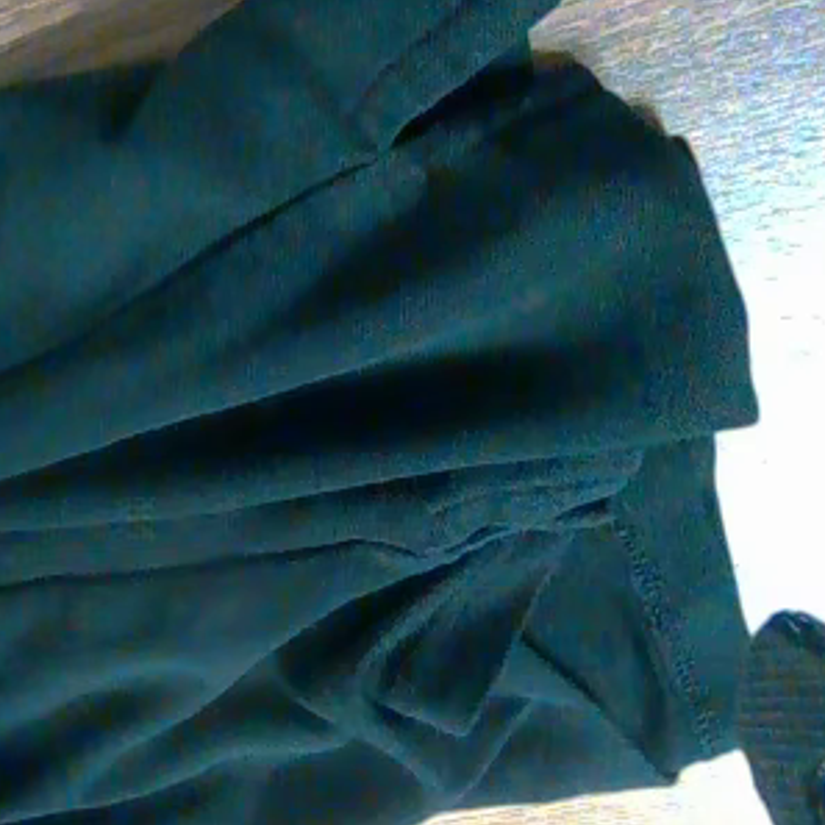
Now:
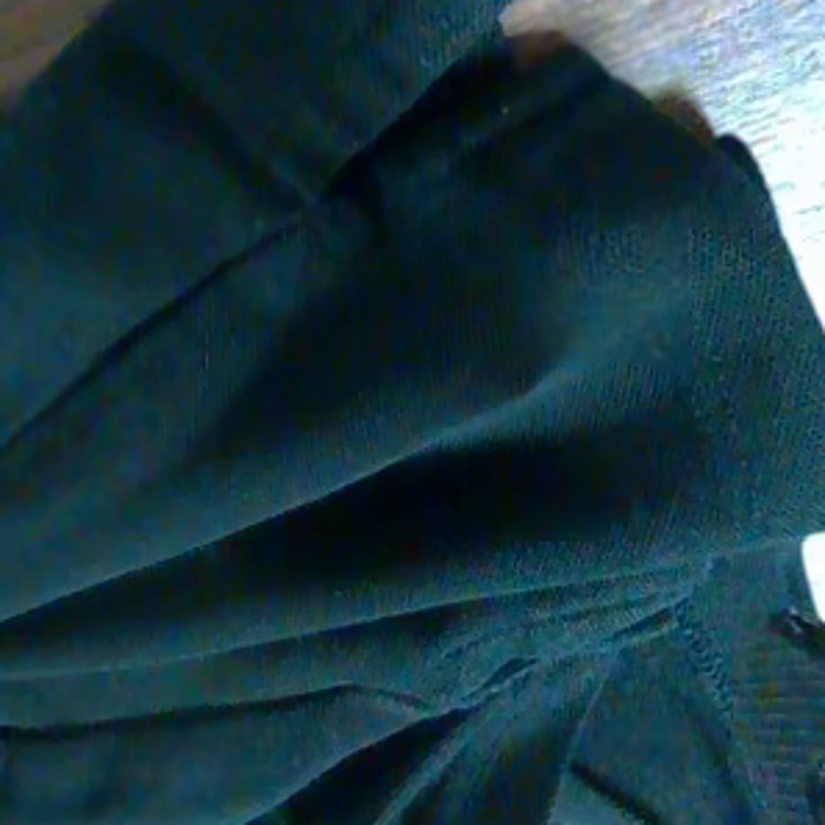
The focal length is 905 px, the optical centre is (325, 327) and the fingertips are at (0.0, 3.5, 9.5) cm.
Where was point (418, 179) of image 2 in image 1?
[459, 142]
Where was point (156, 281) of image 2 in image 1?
[260, 195]
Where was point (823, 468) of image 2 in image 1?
[728, 380]
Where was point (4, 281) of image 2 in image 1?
[148, 184]
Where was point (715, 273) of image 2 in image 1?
[662, 230]
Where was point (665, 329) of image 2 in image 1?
[624, 267]
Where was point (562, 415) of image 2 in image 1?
[544, 324]
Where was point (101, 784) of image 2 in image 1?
[143, 619]
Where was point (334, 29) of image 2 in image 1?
[417, 25]
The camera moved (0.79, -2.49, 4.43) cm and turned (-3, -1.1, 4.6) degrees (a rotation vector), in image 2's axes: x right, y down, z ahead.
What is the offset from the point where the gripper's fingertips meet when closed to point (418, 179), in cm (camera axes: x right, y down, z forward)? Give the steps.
Same point in image 1: (459, 142)
Lens distortion: small
With the camera's turn undone = (459, 142) rotated by (3, 1.1, -4.6) degrees = (461, 80)
Shift in y = 80 − 179 = -99 px
Pixels from centre = 80 − 327 = -247 px
Depth = (focal length × move down − pixels from centre × move ahead) ÷ shift = (905 × (-2.49) − (-247) × 4.43) ÷ (-99) = (-2253.45 − (-1094.21)) ÷ (-99) = -1159.24 ÷ (-99) = 11.7 cm
Right of the camera = (x − centre x) × depth ÷ focal length = (418 − 325) × 11.7 ÷ 905 = 1.2 cm
Down from the camera = (y − centre y) × depth ÷ focal length = (179 − 327) × 11.7 ÷ 905 = -1.9 cm
Offset = (right, down, depth) − fingertips = (1.2, -1.9, 11.7) − (0.0, 3.5, 9.5) = (1.2, -5.4, 2.2) cm
Between the fingers? no
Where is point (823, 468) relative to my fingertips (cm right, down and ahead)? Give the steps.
Same point in image 1: (728, 380)
Lens distortion: small
With the camera's turn undone = (728, 380) rotated by (3, 1.1, -4.6) degrees = (750, 299)
Shift in y = 299 − 468 = -169 px
Pixels from centre = 299 − 327 = -28 px
Depth = (focal length × move down − pixels from centre × move ahead) ÷ shift = (905 × (-2.49) − (-28) × 4.43) ÷ (-169) = (-2253.45 − (-124.04)) ÷ (-169) = -2129.41 ÷ (-169) = 12.6 cm
Right of the camera = (x − centre x) × depth ÷ focal length = (823 − 325) × 12.6 ÷ 905 = 6.9 cm
Down from the camera = (y − centre y) × depth ÷ focal length = (468 − 327) × 12.6 ÷ 905 = 2.0 cm
Offset = (right, down, depth) − fingertips = (6.9, 2.0, 12.6) − (0.0, 3.5, 9.5) = (6.9, -1.5, 3.1) cm
Between the fingers? no
